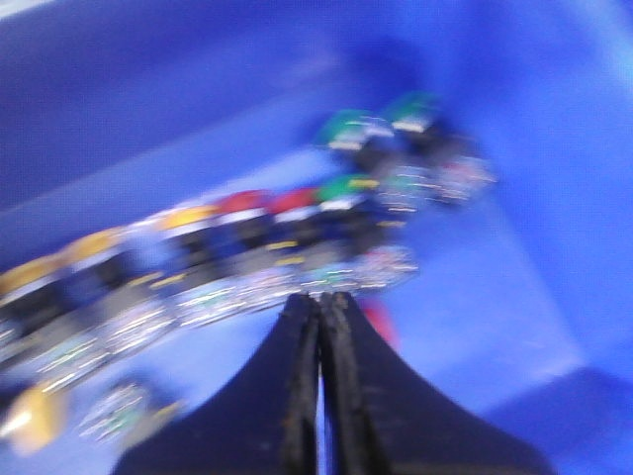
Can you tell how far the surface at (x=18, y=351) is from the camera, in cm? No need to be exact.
29 centimetres

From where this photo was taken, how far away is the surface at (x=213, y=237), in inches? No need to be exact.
12 inches

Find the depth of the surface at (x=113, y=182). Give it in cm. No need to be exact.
34 centimetres

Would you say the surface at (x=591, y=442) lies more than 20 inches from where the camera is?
no

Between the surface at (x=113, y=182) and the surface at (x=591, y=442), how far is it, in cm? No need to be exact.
34 centimetres

